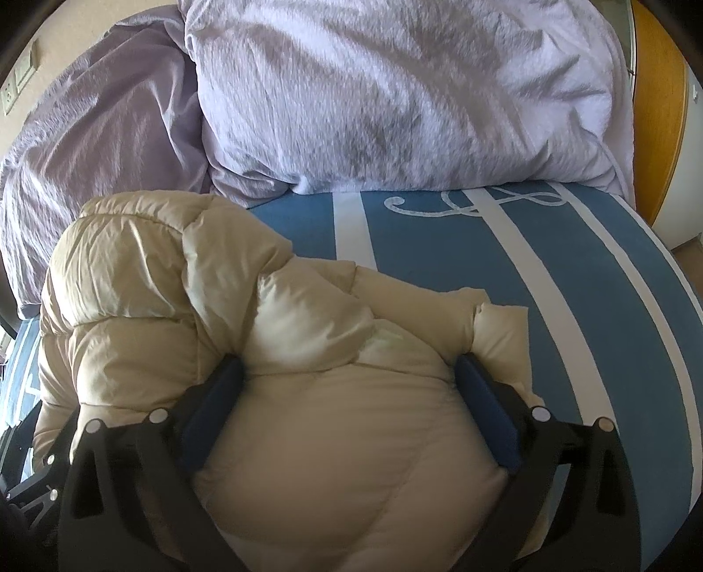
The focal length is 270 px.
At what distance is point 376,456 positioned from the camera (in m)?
0.074

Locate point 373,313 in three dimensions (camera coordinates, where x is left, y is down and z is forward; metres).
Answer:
(-0.009, 0.010, 0.108)

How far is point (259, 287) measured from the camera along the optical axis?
0.315ft

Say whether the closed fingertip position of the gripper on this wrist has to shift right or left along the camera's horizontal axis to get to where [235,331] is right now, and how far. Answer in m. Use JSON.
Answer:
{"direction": "left", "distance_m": 0.045}

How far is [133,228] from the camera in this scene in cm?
8.1

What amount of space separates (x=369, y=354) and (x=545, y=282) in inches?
6.13

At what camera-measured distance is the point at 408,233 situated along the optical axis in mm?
214

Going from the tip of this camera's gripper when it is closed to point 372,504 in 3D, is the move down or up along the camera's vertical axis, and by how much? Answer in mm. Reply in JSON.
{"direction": "down", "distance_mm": 28}

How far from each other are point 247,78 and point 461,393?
0.837 ft

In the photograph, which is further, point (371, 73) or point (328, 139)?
point (328, 139)

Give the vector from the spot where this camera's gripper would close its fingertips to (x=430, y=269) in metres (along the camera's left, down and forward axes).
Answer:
(-0.056, -0.050, 0.058)

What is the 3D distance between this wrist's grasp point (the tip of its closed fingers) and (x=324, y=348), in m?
0.039

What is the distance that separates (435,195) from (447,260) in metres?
0.088

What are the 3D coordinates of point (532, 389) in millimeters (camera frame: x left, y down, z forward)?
(-104, 57, 120)

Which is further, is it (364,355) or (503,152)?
(503,152)

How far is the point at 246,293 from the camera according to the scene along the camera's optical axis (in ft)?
0.310

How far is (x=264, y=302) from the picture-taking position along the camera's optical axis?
3.77 inches

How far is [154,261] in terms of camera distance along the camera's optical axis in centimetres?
8.3

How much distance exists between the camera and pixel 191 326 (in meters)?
0.095

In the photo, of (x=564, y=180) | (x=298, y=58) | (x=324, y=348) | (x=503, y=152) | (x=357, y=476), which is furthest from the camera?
(x=564, y=180)

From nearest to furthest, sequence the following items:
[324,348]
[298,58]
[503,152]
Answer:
[324,348]
[298,58]
[503,152]

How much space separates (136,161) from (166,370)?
25.5 cm

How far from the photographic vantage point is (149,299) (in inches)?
3.32

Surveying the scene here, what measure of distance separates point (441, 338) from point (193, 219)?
11.0 centimetres

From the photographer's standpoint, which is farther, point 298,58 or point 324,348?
point 298,58

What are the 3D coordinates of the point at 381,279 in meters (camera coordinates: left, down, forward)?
(-0.014, -0.004, 0.118)

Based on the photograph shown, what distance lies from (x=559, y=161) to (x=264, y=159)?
0.304 m
